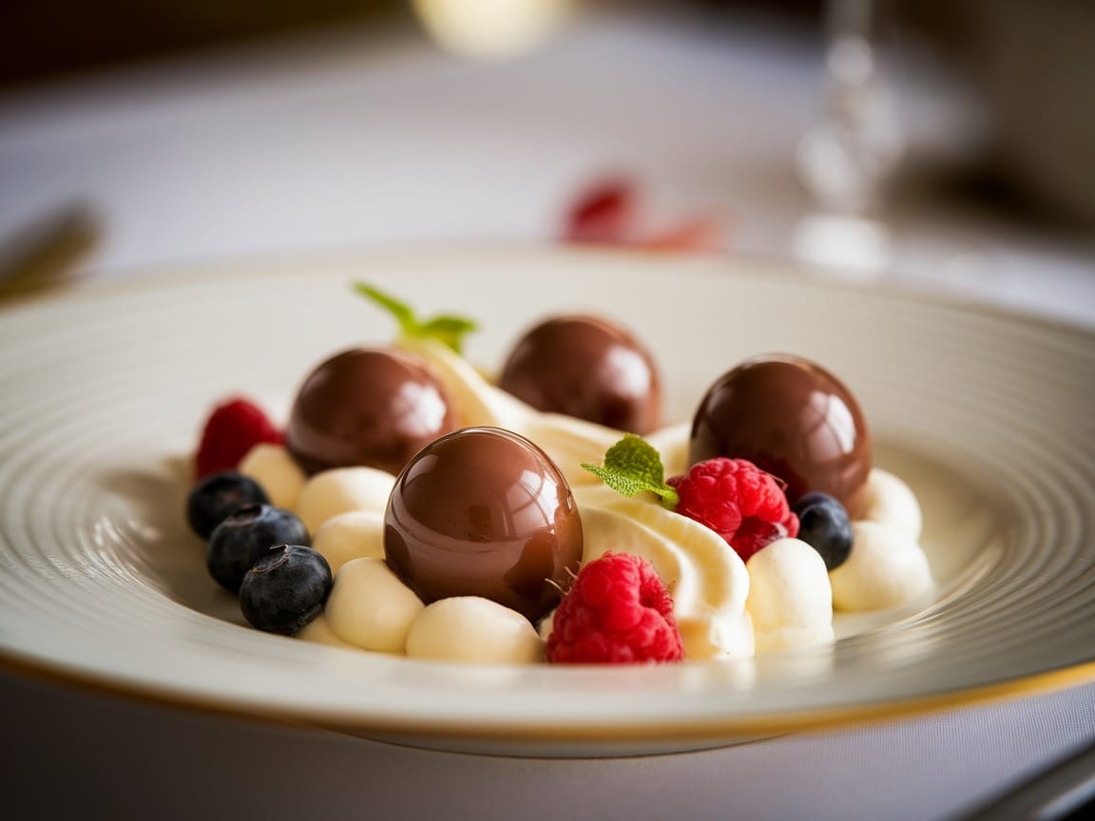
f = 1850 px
Work out how far the white chocolate ball seen at (473, 633) is from the mint sprig seen at (418, 326). -> 9.5 centimeters
how far away is the chocolate sphere seen at (483, 523) from the blueberry seen at (250, 541) -> 4.1 centimeters
Next: overall length of the white chocolate ball seen at (473, 633). -> 1.9 centimeters
wondering how long the blueberry seen at (250, 541) is -> 1.6 centimeters
